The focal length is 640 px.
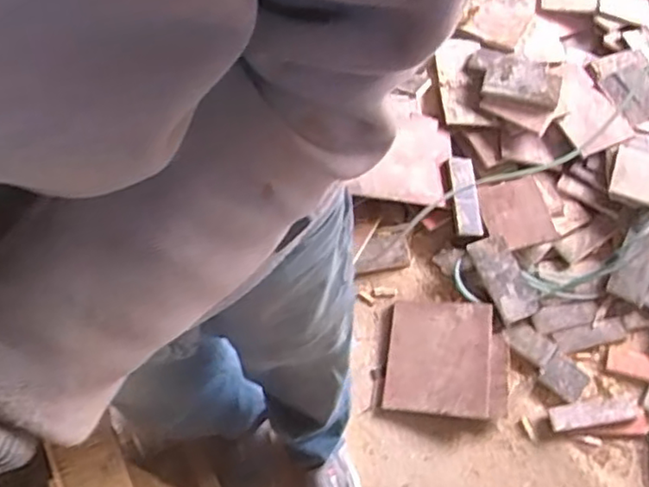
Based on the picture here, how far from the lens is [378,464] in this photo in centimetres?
125.0

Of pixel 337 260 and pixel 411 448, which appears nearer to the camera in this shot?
pixel 337 260

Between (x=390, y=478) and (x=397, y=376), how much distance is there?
19.5 centimetres

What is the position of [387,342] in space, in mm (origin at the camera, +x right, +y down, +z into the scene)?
(138, 208, 1359)

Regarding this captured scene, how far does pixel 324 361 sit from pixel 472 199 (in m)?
0.864

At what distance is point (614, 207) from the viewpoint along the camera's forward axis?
1.415 meters

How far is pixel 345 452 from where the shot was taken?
1258mm

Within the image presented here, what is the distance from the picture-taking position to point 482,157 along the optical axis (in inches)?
59.47

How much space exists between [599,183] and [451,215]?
1.198 feet

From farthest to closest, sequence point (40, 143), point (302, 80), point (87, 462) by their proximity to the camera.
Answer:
point (87, 462)
point (302, 80)
point (40, 143)

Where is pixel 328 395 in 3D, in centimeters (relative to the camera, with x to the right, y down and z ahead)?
(0.9, 17.2, 74.5)

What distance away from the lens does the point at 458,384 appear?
1.282 meters

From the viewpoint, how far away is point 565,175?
147.4 centimetres

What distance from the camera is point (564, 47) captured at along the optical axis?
1.617 metres

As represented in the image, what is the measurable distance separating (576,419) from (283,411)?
686mm

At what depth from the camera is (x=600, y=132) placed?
4.751 feet

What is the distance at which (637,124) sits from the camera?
1.555 meters

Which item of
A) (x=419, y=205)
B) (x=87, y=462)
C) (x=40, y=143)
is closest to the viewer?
(x=40, y=143)

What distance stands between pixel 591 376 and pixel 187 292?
119.0cm

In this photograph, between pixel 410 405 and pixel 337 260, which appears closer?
pixel 337 260

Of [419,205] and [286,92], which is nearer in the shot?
[286,92]

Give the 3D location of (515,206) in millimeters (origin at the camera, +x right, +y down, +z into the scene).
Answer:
(453, -86, 1460)

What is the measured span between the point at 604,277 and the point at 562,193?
0.228 meters
